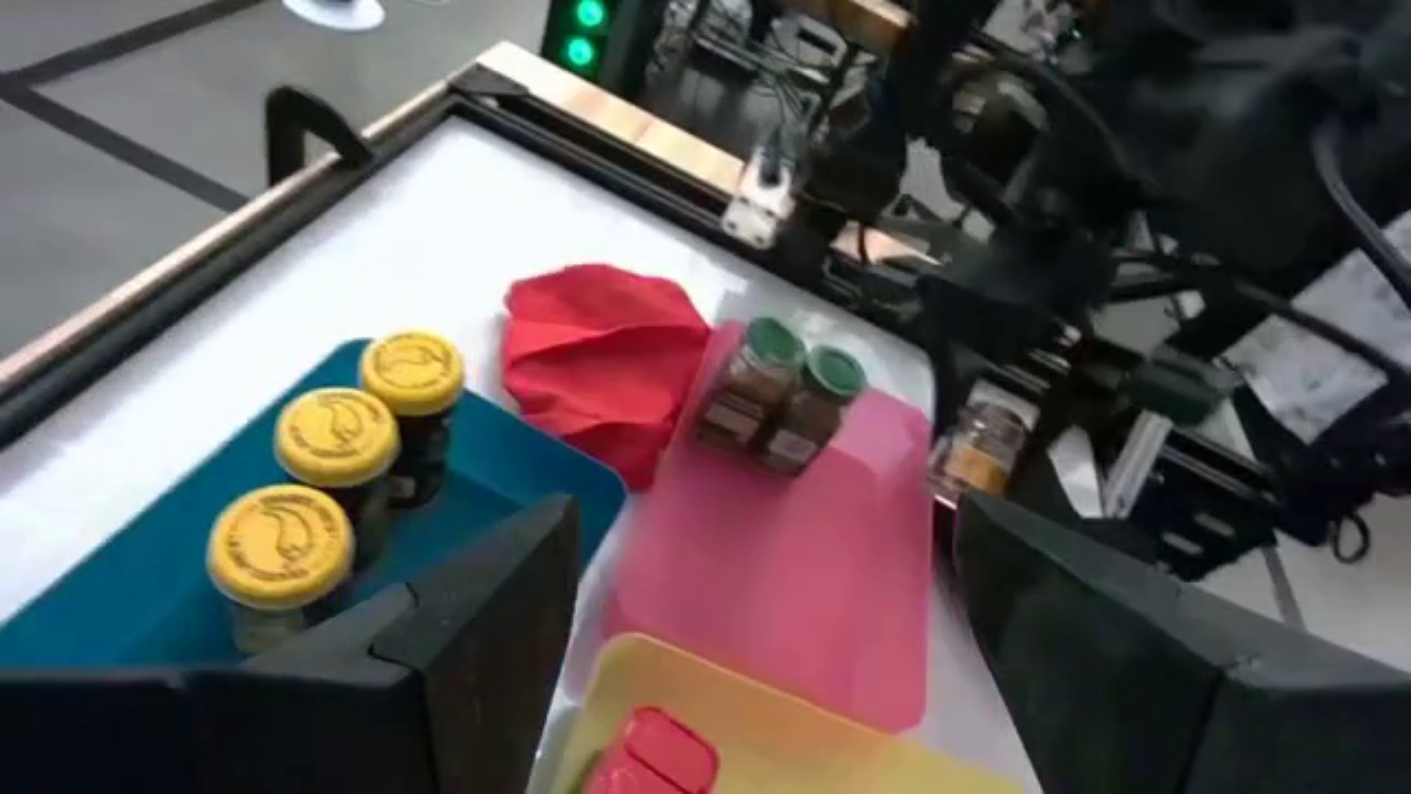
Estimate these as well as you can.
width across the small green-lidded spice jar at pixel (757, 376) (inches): 1.9
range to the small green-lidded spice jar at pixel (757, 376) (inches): 18.8
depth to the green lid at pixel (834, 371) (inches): 18.9
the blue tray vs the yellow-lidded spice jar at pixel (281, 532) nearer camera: yellow-lidded spice jar
